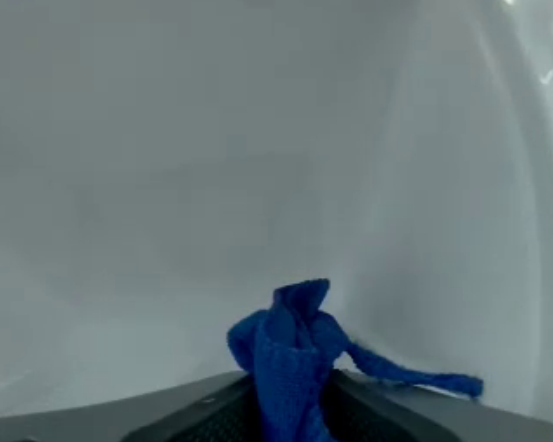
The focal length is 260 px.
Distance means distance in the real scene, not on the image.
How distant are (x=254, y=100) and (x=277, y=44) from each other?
0.152 ft

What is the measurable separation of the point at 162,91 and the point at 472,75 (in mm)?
245

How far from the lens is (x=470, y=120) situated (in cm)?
17.0

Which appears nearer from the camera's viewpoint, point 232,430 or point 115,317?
point 232,430

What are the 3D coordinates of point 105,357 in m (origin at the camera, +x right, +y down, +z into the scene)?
(-0.136, 0.103, 0.173)

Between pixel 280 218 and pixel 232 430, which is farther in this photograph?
pixel 280 218

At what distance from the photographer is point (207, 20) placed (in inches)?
6.75

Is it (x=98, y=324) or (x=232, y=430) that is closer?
(x=232, y=430)

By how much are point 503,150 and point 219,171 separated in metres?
0.220

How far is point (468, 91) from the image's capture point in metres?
0.173

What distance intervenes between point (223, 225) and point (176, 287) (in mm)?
58

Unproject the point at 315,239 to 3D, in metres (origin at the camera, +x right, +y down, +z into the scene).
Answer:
(0.029, 0.013, 0.193)

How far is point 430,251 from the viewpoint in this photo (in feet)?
0.589

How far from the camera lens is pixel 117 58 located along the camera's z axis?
0.167 m

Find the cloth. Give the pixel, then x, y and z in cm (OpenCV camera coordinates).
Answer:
(289, 401), at (0.4, 6.3, 8.0)

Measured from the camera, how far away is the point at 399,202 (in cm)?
19.1

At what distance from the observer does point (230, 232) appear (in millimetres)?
189

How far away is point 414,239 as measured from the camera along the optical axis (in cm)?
18.5
